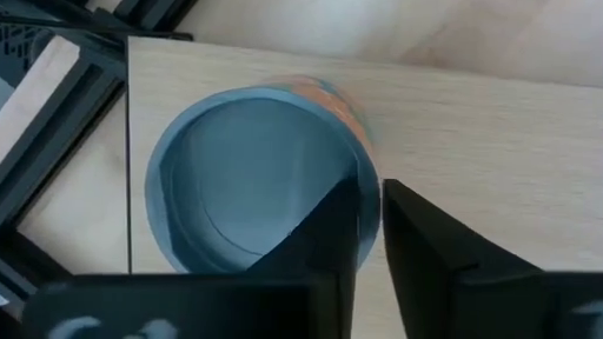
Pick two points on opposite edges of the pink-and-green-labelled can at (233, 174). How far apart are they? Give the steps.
Real span ≈ 6.3 cm
Edge pixels: (146, 179), (374, 168)
Span in pixels = √((374 − 146)² + (179 − 168)²) = 228 px
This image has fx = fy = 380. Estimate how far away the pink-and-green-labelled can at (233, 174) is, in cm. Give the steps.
Depth = focal length × real span / span in pixels = 380 × 6.3 / 228 = 10.5 cm
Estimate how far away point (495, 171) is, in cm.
15.3
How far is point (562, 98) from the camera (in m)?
0.146
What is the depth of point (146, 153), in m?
0.161
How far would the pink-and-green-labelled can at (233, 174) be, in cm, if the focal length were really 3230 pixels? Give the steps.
Depth = focal length × real span / span in pixels = 3230 × 6.3 / 228 = 89.2 cm
